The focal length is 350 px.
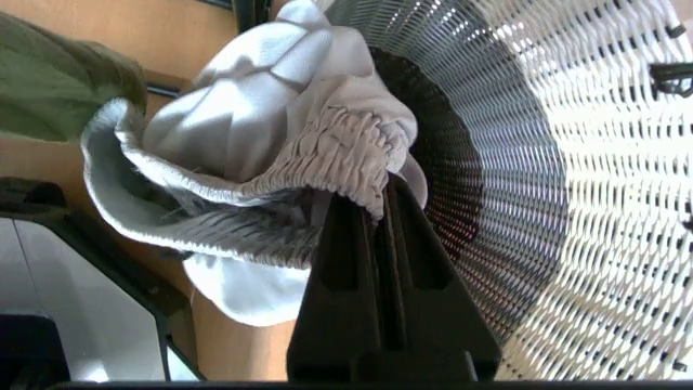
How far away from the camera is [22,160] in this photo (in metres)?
0.514

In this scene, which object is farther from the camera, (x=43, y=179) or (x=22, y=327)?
(x=43, y=179)

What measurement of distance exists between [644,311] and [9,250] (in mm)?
635

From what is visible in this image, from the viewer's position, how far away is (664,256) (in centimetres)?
33.3

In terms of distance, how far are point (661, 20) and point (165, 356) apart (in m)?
0.573

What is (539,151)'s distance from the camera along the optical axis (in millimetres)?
450

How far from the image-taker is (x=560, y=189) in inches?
17.20

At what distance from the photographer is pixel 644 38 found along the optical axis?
0.275 meters

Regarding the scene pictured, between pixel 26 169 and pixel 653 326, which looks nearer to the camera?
pixel 653 326

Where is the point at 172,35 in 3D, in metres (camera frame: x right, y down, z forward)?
(-0.270, -0.251, 0.539)

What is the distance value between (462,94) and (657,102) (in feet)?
0.772

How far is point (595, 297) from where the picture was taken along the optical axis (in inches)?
15.17

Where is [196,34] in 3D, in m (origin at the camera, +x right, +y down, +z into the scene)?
(-0.240, -0.260, 0.555)

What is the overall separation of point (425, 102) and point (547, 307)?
33.2cm

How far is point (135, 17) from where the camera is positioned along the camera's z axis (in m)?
0.521

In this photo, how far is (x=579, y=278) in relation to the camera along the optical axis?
0.408 meters

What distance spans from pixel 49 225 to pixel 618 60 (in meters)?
0.566

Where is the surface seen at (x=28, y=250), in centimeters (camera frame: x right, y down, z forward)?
(-32.2, 5.5, 34.7)

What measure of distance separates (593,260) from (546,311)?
0.277 ft

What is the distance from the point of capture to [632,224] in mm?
359
